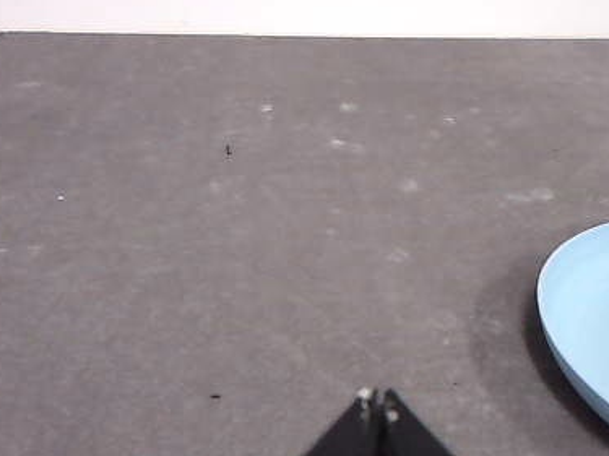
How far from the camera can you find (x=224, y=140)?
0.531 metres

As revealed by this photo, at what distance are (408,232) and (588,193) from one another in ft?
0.439

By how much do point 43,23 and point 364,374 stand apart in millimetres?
580

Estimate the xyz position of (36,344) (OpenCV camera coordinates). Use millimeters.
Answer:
(-115, 51, 332)

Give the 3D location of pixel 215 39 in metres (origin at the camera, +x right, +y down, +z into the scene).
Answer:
(-0.085, -0.182, 0.741)

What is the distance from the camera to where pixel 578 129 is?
55.9 centimetres

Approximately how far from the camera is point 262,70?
666 mm

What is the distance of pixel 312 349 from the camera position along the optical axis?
1.073 feet

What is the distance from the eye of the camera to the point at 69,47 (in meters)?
0.708

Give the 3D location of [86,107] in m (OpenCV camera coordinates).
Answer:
(-0.162, -0.090, 0.582)

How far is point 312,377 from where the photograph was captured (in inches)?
12.22

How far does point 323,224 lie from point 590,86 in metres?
0.347

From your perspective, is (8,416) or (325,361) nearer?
(8,416)

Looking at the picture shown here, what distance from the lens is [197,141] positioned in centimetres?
52.8

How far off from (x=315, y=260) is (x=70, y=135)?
0.233 meters

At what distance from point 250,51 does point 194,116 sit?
16.7cm

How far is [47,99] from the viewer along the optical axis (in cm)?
59.5

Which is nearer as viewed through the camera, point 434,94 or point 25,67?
point 434,94

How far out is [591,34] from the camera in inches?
30.43

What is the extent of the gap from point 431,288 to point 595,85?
1.229 feet

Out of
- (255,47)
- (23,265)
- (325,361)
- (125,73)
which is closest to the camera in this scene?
(325,361)

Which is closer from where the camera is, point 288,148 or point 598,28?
point 288,148

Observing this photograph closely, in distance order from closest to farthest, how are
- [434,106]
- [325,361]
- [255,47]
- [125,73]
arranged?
[325,361] → [434,106] → [125,73] → [255,47]
